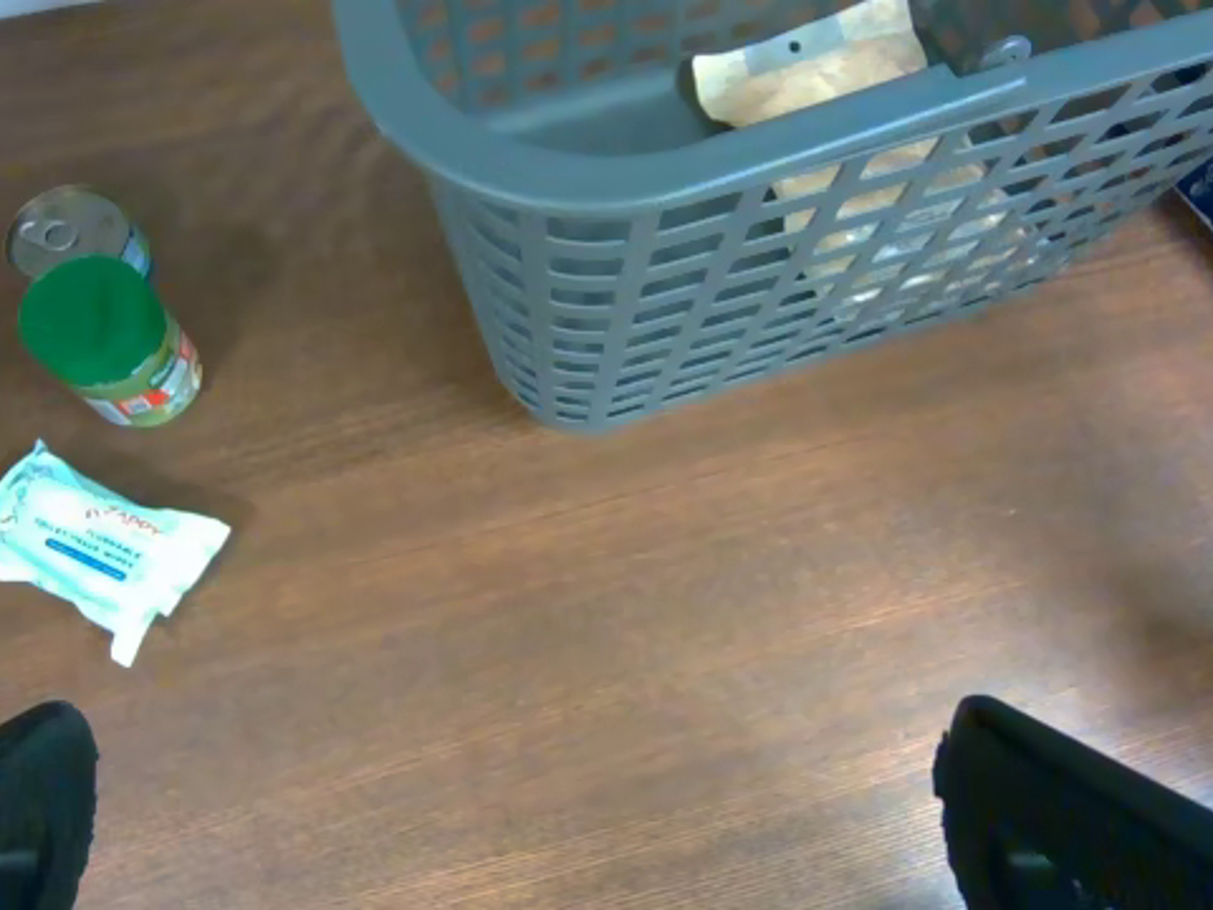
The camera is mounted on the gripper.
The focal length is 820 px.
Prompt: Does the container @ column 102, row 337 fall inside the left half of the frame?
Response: yes

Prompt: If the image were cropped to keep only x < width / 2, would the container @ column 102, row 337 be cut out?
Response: no

